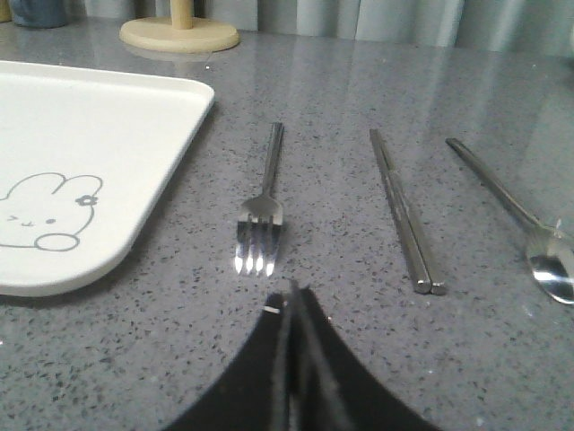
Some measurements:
(1) how far in front of the tool tip is the long-handled spoon at 549,260, along the approach
(in cm) Just the number.
Solution: 11.4
(2) distance from camera to the silver fork at 262,206? (in cm) Just the number.
Solution: 23.4
(3) In which lateral direction, left or right, does the long-handled spoon at 549,260 sit relative to the gripper?
Solution: right
